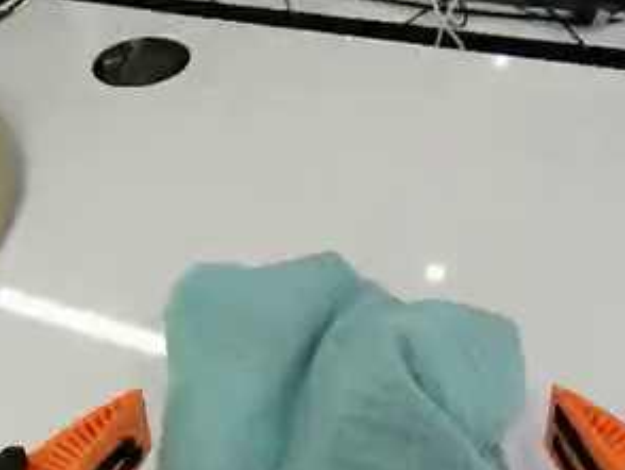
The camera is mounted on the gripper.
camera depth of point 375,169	379 millimeters
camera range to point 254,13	560 millimeters
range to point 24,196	378 millimeters
